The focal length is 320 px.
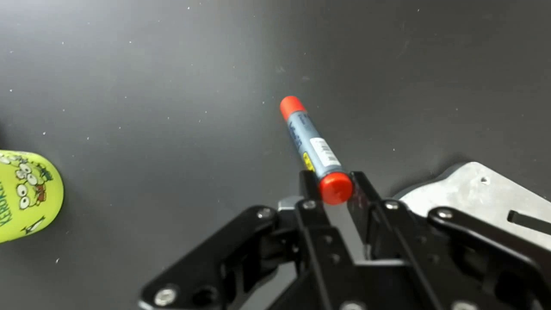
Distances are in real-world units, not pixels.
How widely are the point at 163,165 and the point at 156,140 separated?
0.03 meters

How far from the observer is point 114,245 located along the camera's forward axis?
0.32 m

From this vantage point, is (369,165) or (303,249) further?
(369,165)

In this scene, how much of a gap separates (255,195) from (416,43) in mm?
228

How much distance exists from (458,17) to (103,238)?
428 millimetres

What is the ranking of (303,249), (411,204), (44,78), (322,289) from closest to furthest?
(322,289) < (303,249) < (411,204) < (44,78)

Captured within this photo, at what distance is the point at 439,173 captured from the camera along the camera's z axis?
0.32 meters

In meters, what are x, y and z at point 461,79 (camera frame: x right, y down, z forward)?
(0.189, -0.079, 0.324)

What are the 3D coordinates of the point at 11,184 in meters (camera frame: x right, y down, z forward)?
(-0.222, 0.023, 0.265)

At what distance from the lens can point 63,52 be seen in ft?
1.06

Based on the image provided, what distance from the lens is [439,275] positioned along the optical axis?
0.265ft

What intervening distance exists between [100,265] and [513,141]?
0.44 metres

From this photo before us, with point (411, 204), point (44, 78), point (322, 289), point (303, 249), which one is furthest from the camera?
point (44, 78)

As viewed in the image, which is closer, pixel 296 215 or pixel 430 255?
pixel 430 255

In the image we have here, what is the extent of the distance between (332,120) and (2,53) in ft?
1.13

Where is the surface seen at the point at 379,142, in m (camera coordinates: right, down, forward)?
(0.105, -0.015, 0.324)

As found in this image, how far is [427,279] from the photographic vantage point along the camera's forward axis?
0.08m

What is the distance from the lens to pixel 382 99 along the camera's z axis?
32.4 centimetres

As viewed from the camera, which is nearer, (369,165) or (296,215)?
(296,215)

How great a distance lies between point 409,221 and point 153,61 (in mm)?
298

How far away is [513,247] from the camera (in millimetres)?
100

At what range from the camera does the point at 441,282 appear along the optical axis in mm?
78

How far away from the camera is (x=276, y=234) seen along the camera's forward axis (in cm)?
11.8
